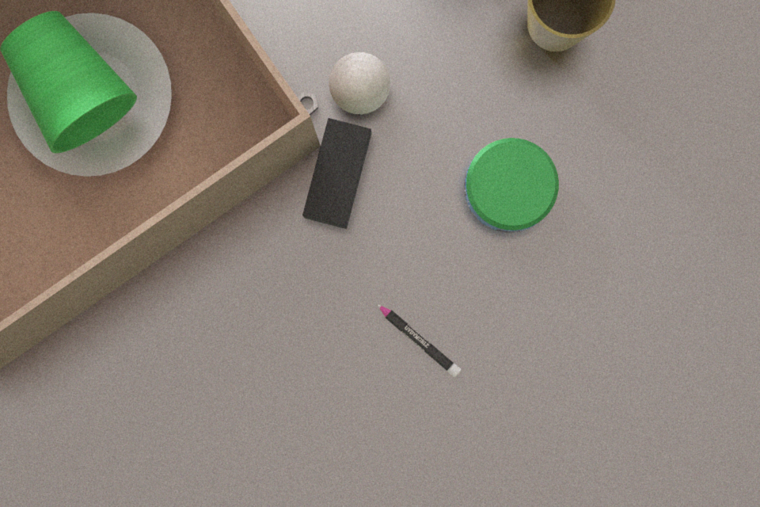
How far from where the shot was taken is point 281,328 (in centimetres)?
120.3

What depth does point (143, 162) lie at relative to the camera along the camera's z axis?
47.61 inches

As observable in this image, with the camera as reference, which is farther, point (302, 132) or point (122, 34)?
point (122, 34)

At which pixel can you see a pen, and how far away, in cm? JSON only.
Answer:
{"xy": [420, 341], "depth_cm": 119.1}

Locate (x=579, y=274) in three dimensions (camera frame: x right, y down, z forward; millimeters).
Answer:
(187, 20, 1205)

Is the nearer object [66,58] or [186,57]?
[66,58]

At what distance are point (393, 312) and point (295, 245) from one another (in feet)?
0.366

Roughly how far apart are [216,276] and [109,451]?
0.190 m

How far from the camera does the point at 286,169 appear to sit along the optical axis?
1205 mm

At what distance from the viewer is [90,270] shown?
1044 millimetres

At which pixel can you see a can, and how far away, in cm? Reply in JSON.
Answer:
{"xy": [511, 184], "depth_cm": 117.5}

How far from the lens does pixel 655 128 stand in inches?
47.75

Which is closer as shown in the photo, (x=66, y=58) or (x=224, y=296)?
(x=66, y=58)

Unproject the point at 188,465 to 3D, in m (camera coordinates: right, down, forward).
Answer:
(-0.178, 0.196, 1.195)

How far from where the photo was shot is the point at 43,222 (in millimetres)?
1206

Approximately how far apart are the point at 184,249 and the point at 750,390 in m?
0.544

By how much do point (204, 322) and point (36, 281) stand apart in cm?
16.1

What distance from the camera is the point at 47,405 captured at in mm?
1199

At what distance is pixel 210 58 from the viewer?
3.987 ft
